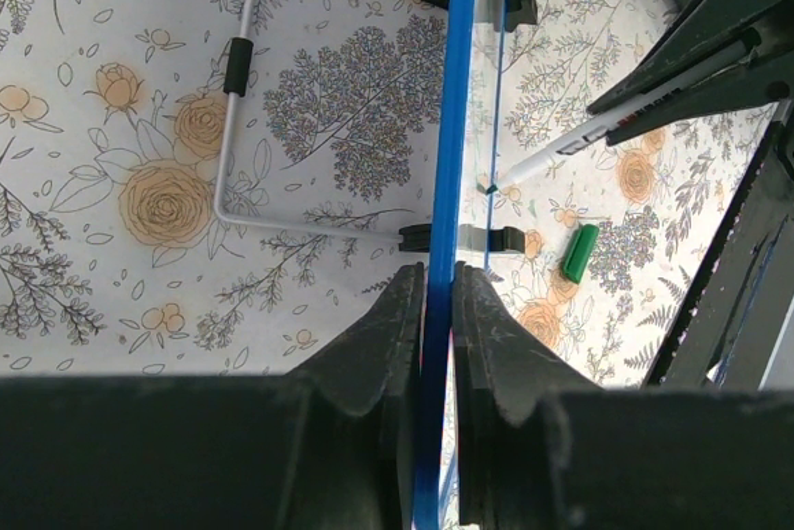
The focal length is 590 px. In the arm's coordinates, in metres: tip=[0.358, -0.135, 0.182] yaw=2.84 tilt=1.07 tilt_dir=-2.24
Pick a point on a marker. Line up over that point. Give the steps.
Marker: pixel (617, 117)
Where the gripper would land: (261, 268)
Error right in the picture ≈ 0.119 m
Error up in the picture ≈ 0.067 m
Picture right, in the arm's axes = (cos(yaw), sin(yaw)) = (cos(2.84), sin(2.84)) = (-0.955, 0.297)
Picture up, in the arm's axes = (-sin(yaw), cos(yaw)) = (-0.297, -0.955)
Move = error right · picture right + error up · picture up = 0.119 · (-0.955, 0.297) + 0.067 · (-0.297, -0.955) = (-0.134, -0.029) m
New position = tip + move = (0.358, -0.135) + (-0.134, -0.029) = (0.224, -0.164) m
Length of the move = √((-0.134)² + (-0.029)²) = 0.137 m
Lined up before moving (within 0.02 m)? 0.137 ≥ 0.02, so no
